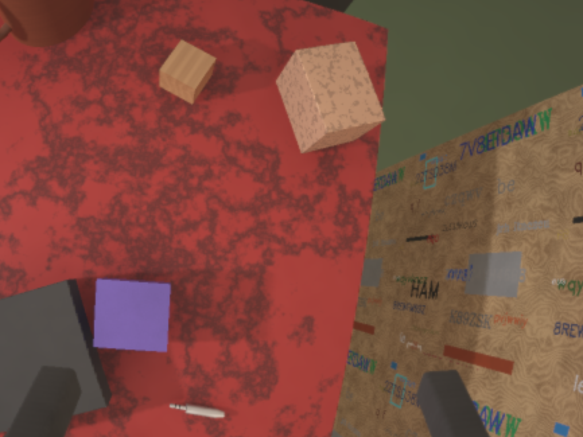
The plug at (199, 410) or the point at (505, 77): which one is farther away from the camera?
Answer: the point at (505, 77)
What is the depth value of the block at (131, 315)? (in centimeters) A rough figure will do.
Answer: 29 cm
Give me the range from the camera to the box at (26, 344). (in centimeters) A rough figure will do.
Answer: 27 cm
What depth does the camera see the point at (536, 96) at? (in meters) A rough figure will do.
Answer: 1.51 m
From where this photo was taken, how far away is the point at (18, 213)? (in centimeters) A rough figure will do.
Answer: 31 cm
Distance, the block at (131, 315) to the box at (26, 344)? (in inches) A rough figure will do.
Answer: 3 in
